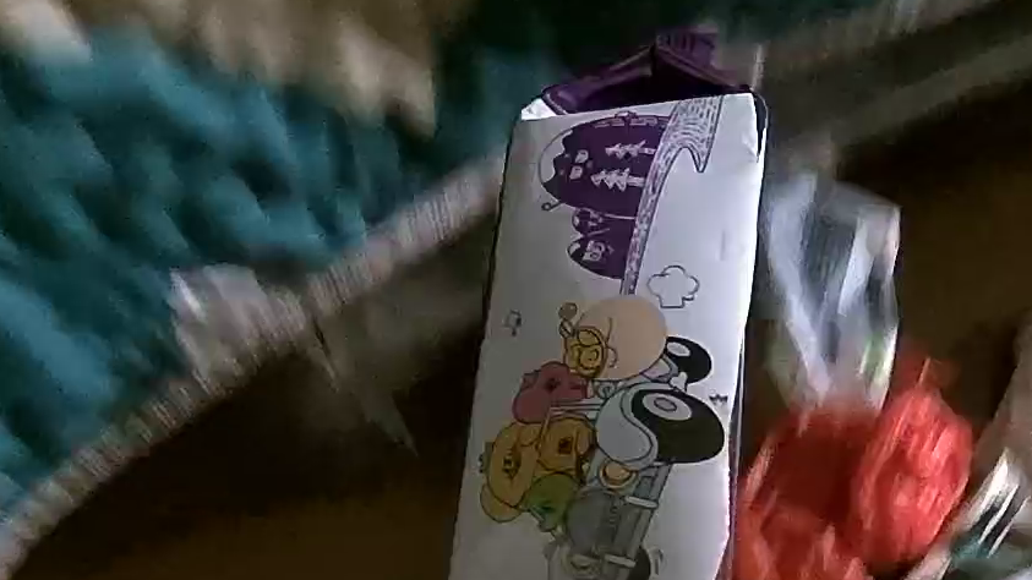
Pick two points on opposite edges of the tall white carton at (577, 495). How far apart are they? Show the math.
Actual size ≈ 3.6 cm
Edge pixels: (461, 486), (728, 508)
Apparent size = sqrt((728 - 461)^2 + (508 - 486)^2) = 268 px
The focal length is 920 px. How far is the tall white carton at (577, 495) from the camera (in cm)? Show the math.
Depth = focal length * actual size / apparent size = 920 * 3.6 / 268 = 12.4 cm
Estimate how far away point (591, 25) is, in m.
0.196
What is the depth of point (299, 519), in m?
0.409
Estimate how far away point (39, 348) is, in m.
0.174
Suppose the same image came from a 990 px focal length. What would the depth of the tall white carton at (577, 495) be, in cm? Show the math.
Depth = focal length * actual size / apparent size = 990 * 3.6 / 268 = 13.3 cm
